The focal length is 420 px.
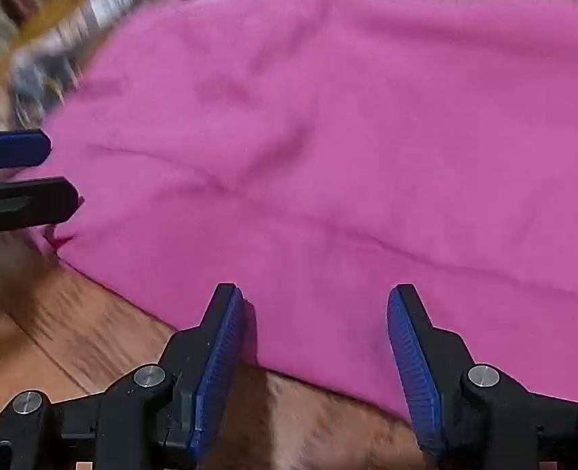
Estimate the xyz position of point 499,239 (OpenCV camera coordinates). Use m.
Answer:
(0.070, 0.003, 0.128)

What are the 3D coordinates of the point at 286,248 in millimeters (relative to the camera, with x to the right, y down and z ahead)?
(-1, 4, 139)

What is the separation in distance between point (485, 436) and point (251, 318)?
79mm

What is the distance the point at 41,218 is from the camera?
0.477 feet

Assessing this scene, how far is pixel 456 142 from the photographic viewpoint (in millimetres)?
152

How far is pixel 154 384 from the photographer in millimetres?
79

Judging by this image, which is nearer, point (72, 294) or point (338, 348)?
point (338, 348)

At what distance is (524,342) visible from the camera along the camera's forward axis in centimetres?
10.9

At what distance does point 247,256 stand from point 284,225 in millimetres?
17

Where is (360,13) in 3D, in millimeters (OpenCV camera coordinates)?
(39, -122, 206)

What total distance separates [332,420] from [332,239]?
0.06 metres

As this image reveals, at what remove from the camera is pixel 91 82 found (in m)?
0.22

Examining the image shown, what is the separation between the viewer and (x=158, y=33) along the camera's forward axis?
0.23m

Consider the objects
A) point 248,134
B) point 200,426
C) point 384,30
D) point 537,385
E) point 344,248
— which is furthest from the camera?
point 384,30

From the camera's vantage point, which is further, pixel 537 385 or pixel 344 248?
pixel 344 248

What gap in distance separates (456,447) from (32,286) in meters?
0.16

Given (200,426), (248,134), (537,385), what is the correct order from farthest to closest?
(248,134), (537,385), (200,426)

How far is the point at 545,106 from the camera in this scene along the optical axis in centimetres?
14.9

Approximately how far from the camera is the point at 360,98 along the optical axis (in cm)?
17.3

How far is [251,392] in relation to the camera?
0.379 feet

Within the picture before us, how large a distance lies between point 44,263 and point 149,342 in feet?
0.24

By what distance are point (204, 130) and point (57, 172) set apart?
0.264ft

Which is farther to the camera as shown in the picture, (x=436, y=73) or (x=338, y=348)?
(x=436, y=73)
